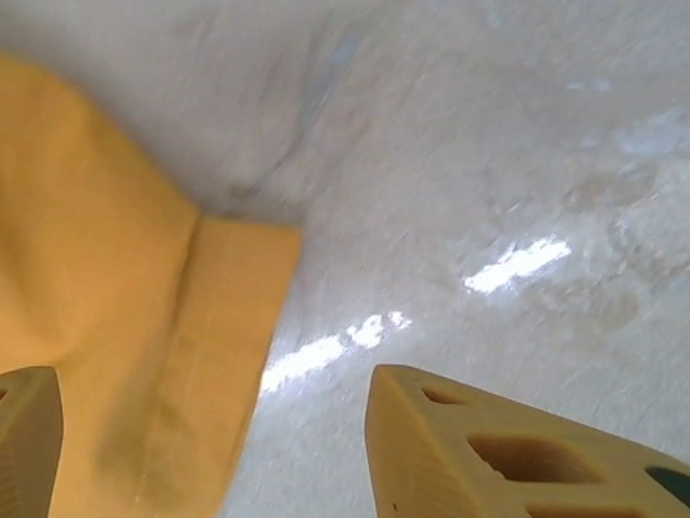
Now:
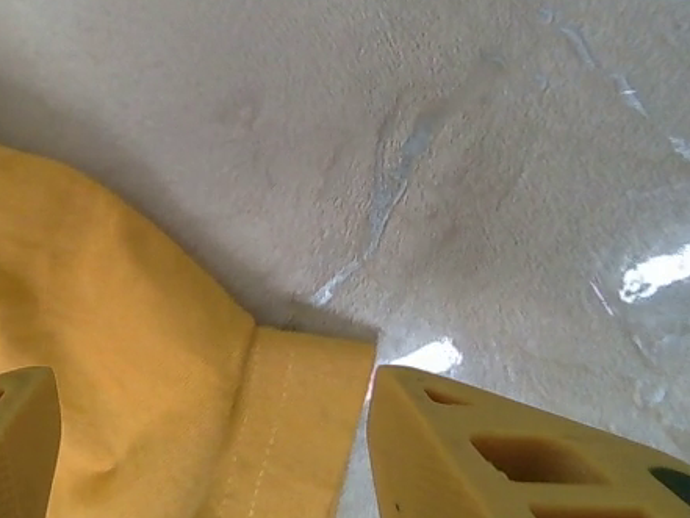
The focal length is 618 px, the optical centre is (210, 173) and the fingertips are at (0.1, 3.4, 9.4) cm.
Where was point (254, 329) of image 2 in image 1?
[199, 220]
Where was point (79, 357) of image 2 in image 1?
[40, 244]
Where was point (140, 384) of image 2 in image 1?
[94, 272]
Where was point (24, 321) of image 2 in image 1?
out of view
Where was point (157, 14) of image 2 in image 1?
out of view
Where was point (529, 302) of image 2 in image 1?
[421, 184]
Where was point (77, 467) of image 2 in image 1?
[29, 353]
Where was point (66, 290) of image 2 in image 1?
[31, 181]
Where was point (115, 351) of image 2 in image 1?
[75, 236]
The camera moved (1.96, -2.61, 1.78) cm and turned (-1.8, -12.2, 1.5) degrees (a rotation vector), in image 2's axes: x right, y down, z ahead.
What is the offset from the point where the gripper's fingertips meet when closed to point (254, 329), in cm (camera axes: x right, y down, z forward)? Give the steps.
Same point in image 1: (199, 220)
Lens distortion: small
Without the rotation = (199, 220) rotated by (1.8, 12.2, -1.5) degrees = (333, 200)
Parallax in y = 200 - 329 = -129 px
Pixels from centre = 200 - 173 = 27 px
Depth = (focal length * move down - pixels from centre * move ahead) / parallax = (618 * (-2.61) - 27 * 1.78) / (-129) = (-1612.98 - 48.06) / (-129) = -1661.04 / (-129) = 12.9 cm
Right of the camera = (x - centre x) * depth / focal length = (254 - 210) * 12.9 / 618 = 0.9 cm
Down from the camera = (y - centre y) * depth / focal length = (329 - 173) * 12.9 / 618 = 3.3 cm
From the fingertips = (right, down, depth) - fingertips = (0.9, 3.3, 12.9) - (0.1, 3.4, 9.4) = (0.8, -0.1, 3.5) cm
Between the fingers? no
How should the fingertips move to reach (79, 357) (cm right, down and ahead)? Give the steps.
Same point in image 1: (40, 244)
Lens distortion: small
Without the rotation = (40, 244) rotated by (1.8, 12.2, -1.5) degrees = (178, 225)
Parallax in y = 225 - 357 = -132 px
Pixels from centre = 225 - 173 = 52 px
Depth = (focal length * move down - pixels from centre * move ahead) / parallax = (618 * (-2.61) - 52 * 1.78) / (-132) = (-1612.98 - 92.56) / (-132) = -1705.54 / (-132) = 12.9 cm
Right of the camera = (x - centre x) * depth / focal length = (79 - 210) * 12.9 / 618 = -2.7 cm
Down from the camera = (y - centre y) * depth / focal length = (357 - 173) * 12.9 / 618 = 3.8 cm
From the fingertips = (right, down, depth) - fingertips = (-2.7, 3.8, 12.9) - (0.1, 3.4, 9.4) = (-2.8, 0.4, 3.5) cm
Between the fingers? no
